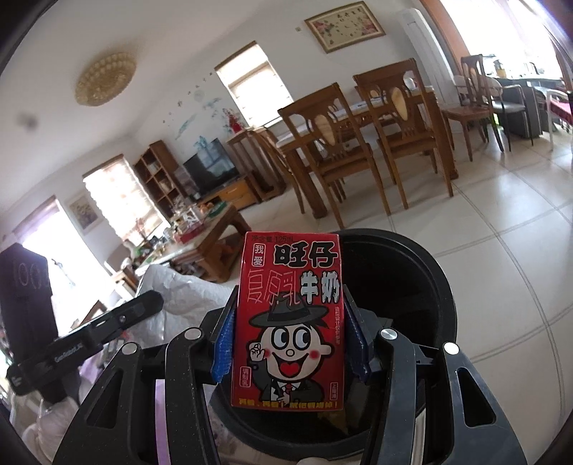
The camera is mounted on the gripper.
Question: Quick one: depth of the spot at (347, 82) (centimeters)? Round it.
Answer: 258 centimeters.

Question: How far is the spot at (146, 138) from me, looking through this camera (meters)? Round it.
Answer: 3.75 meters.

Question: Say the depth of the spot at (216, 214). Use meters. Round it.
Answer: 2.24 meters.

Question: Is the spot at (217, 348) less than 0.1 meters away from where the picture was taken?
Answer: Yes.

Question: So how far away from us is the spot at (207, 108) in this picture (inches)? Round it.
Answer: 127 inches.

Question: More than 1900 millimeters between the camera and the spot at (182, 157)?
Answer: Yes.

